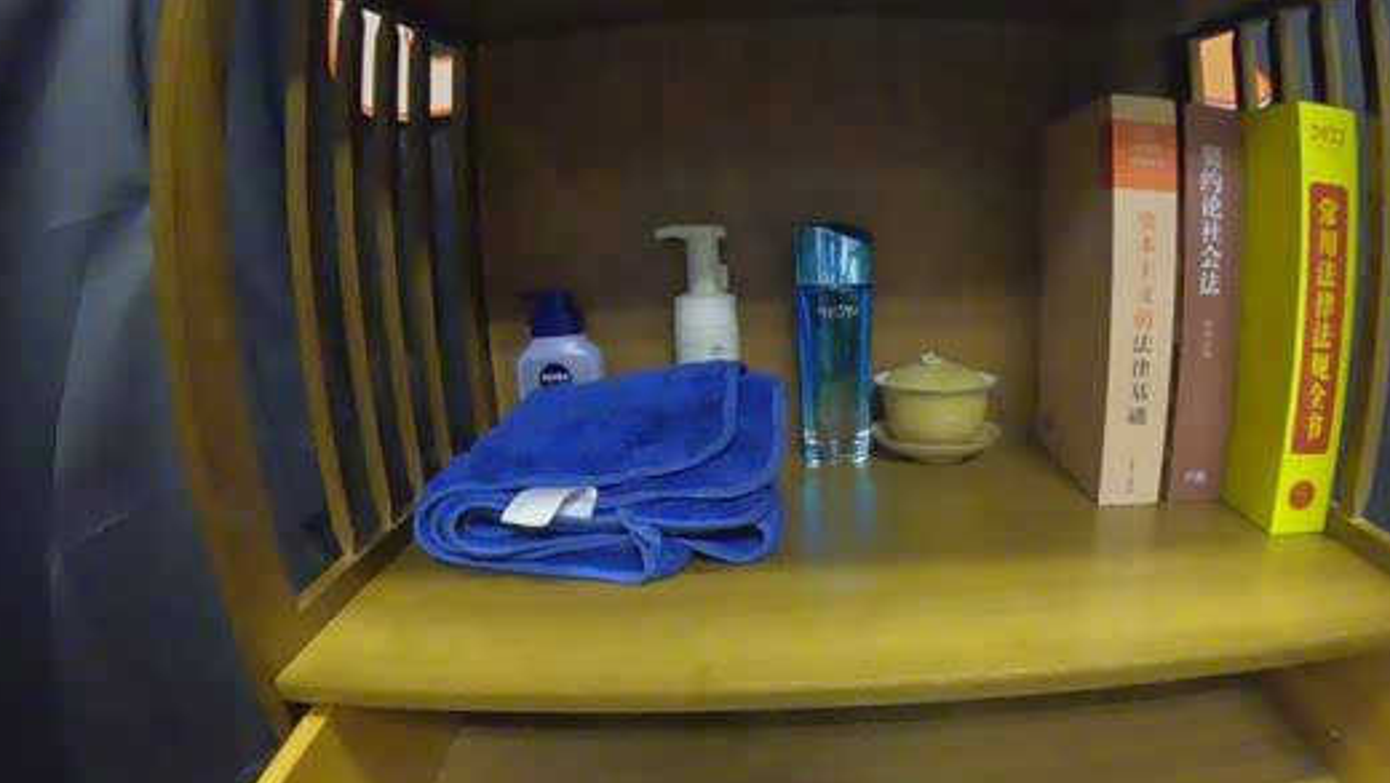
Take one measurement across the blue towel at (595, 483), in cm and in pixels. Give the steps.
True size ≈ 20.0 cm
Opposite edges: (415, 514), (784, 452)
Size in pixels = √((784 - 415)² + (514 - 452)²) = 374 px
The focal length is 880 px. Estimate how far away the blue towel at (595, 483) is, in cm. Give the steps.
Depth = focal length · true size / size in pixels = 880 · 20.0 / 374 = 47.1 cm
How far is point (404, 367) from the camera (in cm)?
47.4
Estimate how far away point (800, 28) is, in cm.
54.8
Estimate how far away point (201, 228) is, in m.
0.260
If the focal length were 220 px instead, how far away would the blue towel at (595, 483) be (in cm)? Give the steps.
Depth = focal length · true size / size in pixels = 220 · 20.0 / 374 = 11.8 cm
